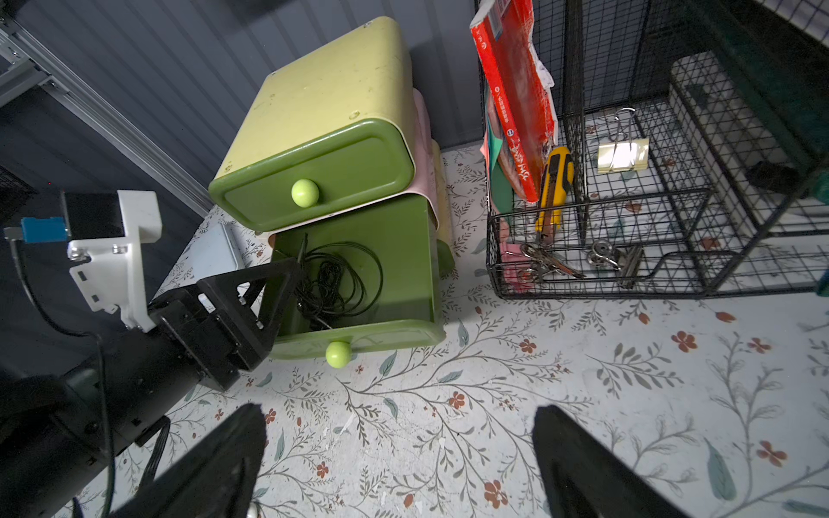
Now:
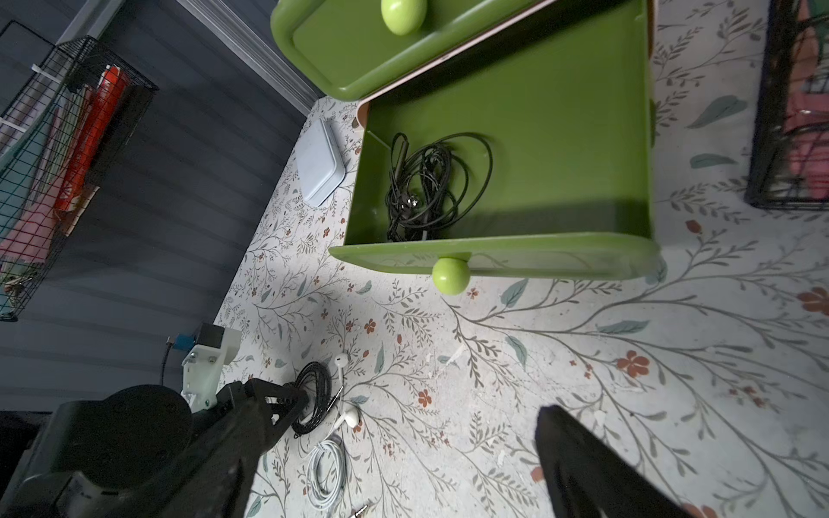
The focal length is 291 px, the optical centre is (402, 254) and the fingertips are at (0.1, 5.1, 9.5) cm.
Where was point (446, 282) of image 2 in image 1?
[336, 359]
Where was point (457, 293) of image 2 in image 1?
[345, 368]
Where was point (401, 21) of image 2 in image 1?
[304, 202]
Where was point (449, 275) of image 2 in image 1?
[338, 354]
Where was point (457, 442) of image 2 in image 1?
[350, 499]
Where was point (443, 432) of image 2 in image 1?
[339, 495]
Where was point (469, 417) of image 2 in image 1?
[359, 473]
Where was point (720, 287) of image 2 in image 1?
[491, 344]
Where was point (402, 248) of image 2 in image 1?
[303, 338]
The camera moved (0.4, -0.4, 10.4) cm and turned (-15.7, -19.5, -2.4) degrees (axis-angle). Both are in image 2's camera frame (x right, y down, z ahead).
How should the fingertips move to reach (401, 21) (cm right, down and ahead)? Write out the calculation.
Same point in image 1: (304, 202)
Lens distortion: small, but non-square pixels can throw off triangulation
Depth by eye ~ 14.9 cm
Right of the camera ~ 0.0 cm
Down from the camera ~ -11.1 cm
From the fingertips = (right, down, depth) - fingertips = (0.0, -11.1, 14.9) - (0.1, 5.1, 9.5) = (-0.1, -16.2, 5.4) cm
Between the fingers? no
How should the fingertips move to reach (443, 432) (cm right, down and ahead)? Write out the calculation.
Same point in image 1: (339, 495)
Lens distortion: small, but non-square pixels can throw off triangulation
Depth by eye ~ 25.0 cm
Right of the camera ~ 3.6 cm
Down from the camera ~ 14.4 cm
From the fingertips = (right, down, depth) - fingertips = (3.6, 14.4, 25.0) - (0.1, 5.1, 9.5) = (3.5, 9.3, 15.5) cm
Between the fingers? no
